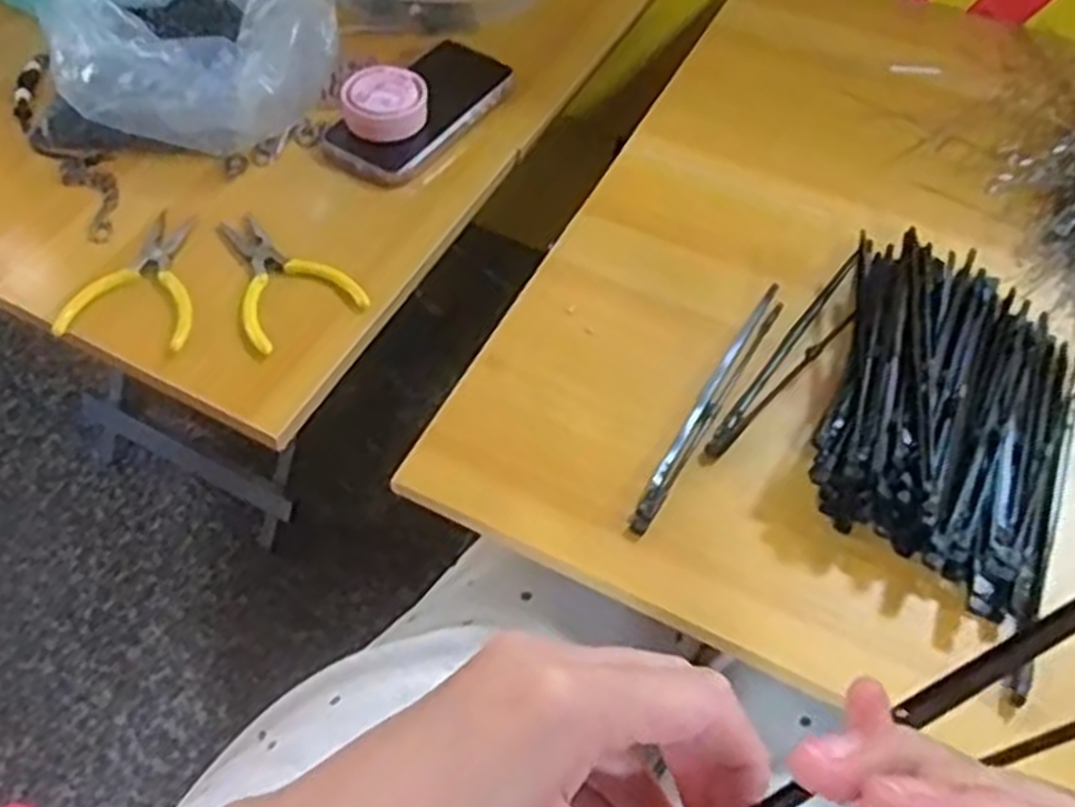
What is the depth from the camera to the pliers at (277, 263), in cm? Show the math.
Opposite edges: (218, 231), (273, 346)
Actual size across the line of sight: about 8.2 cm
Size in the image = sqrt((273 - 218)^2 + (346 - 231)^2) = 127 px
Focal length: about 930 px
Distance = focal length * actual size / size in the image = 930 * 8.2 / 127 = 60.0 cm
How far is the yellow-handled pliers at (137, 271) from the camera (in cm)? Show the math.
Opposite edges: (50, 327), (192, 326)
Actual size across the line of sight: about 9.0 cm
Size in the image = sqrt((192 - 50)^2 + (327 - 326)^2) = 142 px
Distance = focal length * actual size / size in the image = 930 * 9.0 / 142 = 58.9 cm
